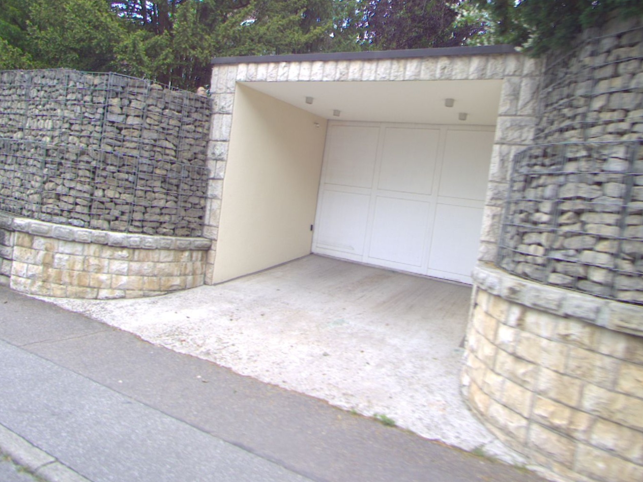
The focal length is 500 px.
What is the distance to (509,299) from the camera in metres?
3.67

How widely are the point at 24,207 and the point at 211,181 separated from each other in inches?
99.7

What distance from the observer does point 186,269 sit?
719cm

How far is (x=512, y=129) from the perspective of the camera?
17.1 ft

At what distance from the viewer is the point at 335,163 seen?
937 cm

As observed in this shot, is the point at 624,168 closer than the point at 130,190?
Yes

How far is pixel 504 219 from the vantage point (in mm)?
5254

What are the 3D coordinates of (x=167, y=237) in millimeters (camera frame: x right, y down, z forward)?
(-2173, -51, 7136)

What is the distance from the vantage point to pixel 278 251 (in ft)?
28.7

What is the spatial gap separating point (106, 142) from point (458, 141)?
528 cm

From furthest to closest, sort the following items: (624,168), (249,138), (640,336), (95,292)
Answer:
1. (249,138)
2. (95,292)
3. (624,168)
4. (640,336)

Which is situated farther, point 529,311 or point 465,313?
point 465,313

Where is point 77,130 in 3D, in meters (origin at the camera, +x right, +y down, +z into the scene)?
(-3.26, -1.42, 6.77)

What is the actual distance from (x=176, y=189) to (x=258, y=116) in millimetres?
1722

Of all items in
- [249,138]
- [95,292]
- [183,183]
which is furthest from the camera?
[249,138]

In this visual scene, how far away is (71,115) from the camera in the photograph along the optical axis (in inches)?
268

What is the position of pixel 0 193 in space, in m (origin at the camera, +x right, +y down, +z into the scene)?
(-4.66, -0.65, 7.37)

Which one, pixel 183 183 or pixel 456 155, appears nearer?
pixel 183 183

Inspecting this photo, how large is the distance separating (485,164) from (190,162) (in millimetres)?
4549

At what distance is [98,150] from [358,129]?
4437 mm

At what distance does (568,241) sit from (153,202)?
17.5 feet

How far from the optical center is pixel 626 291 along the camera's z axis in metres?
3.18

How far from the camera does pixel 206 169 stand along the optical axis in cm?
744
